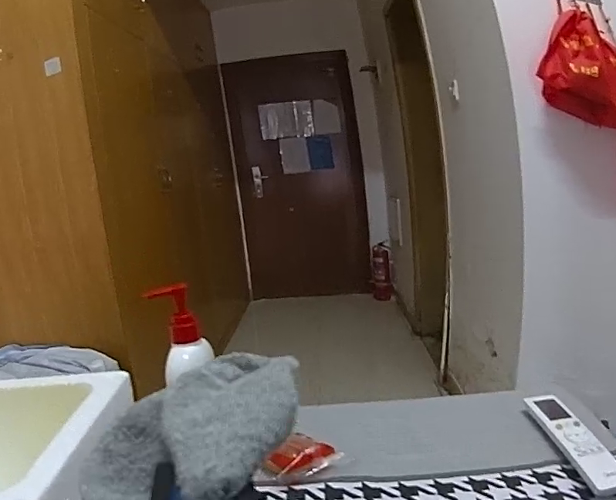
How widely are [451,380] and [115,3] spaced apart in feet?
7.165

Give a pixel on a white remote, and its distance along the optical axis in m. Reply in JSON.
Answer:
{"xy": [576, 444], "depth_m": 0.406}

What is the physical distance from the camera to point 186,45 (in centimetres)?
276.8

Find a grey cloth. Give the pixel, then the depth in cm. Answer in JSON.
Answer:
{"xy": [209, 433], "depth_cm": 10.5}

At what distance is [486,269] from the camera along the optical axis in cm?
162.0

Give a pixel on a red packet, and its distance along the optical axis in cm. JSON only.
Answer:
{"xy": [298, 456], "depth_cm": 42.0}

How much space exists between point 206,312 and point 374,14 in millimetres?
2346

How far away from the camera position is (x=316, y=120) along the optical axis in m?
3.782

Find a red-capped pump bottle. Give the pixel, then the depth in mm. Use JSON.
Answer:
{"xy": [186, 340], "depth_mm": 408}

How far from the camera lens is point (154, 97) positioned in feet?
6.737

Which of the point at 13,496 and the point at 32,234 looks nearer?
the point at 13,496

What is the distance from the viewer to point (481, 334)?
5.544 ft

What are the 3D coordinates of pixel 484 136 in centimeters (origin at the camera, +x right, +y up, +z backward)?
(60.4, 40.3, -150.3)

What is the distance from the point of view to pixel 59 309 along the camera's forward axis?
57.13 inches

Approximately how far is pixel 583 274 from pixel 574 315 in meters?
0.128

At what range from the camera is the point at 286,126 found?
379.3 cm

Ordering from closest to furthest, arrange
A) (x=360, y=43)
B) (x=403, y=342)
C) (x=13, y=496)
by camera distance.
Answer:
(x=13, y=496) → (x=403, y=342) → (x=360, y=43)

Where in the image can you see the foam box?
(47, 440)

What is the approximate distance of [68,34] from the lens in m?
1.299

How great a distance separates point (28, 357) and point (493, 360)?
5.343 feet

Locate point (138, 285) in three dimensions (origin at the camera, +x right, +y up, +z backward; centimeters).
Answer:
(-61.1, -11.8, -163.9)

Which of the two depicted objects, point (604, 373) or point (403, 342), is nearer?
point (604, 373)
